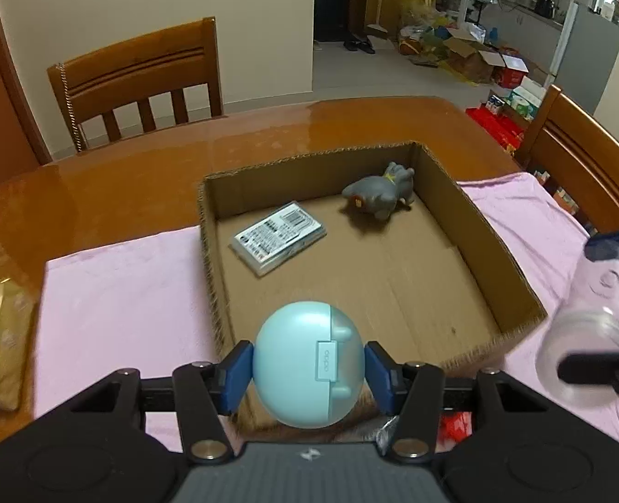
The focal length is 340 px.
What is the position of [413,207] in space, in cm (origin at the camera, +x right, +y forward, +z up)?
(12.1, 38.5, 5.2)

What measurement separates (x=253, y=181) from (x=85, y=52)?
6.107 feet

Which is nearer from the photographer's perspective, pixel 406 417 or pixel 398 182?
pixel 406 417

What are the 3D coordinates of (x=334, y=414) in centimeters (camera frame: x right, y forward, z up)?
(1.0, 12.6, -6.6)

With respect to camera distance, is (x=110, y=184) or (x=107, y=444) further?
(x=110, y=184)

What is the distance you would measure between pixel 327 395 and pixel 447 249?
26.5 centimetres

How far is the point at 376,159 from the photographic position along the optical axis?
14.74 inches

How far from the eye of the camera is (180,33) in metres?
0.59

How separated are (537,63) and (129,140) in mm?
4351

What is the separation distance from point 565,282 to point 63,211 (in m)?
0.68

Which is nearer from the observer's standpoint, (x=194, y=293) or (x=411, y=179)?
(x=194, y=293)

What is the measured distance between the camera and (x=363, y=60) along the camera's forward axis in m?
2.70

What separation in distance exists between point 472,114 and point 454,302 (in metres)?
1.59

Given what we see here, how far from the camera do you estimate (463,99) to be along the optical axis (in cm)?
231.9

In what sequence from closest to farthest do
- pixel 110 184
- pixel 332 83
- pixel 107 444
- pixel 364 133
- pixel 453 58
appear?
pixel 107 444 → pixel 110 184 → pixel 364 133 → pixel 332 83 → pixel 453 58

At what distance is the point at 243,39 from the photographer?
1659 mm

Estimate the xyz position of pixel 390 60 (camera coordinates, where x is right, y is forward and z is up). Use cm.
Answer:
(75.0, 277.5, 179.2)

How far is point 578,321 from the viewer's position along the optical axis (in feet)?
0.34

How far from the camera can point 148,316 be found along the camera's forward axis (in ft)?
0.99

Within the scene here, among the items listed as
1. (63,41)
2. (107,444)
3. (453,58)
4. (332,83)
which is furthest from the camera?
(453,58)

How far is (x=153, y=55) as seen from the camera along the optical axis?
1.968 ft

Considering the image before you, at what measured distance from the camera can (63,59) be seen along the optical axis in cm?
131.6

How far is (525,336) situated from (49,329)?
1.510 feet
